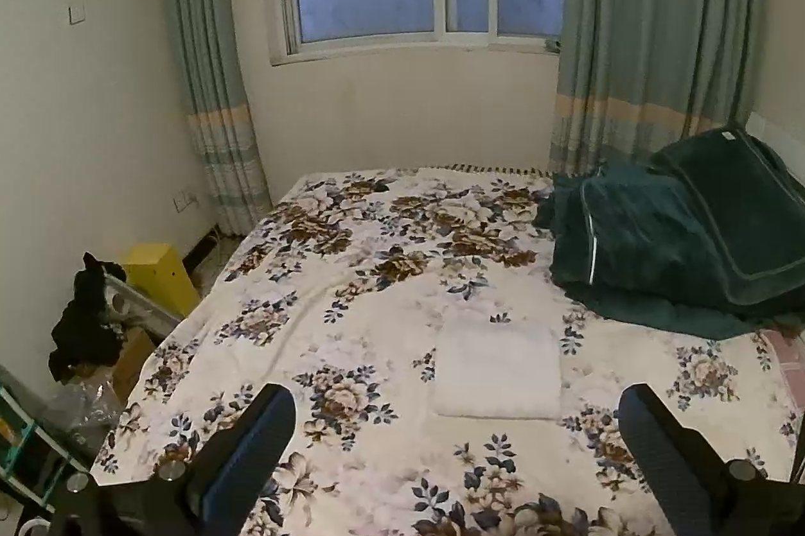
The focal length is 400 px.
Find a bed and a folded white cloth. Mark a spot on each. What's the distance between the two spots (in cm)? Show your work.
Bed: pixel (389, 479), depth ~ 61.2 cm
Folded white cloth: pixel (496, 371), depth ~ 77.2 cm
Gap across the image ~ 25.5 cm
Depth gap = 77.2 - 61.2 = 16.0 cm
Total distance = sqrt(gap across the image**2 + depth gap**2) = sqrt(25.5**2 + 16.0**2) = 30.1 cm
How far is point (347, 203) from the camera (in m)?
1.31
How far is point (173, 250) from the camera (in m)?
1.39
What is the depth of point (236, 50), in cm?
145.2
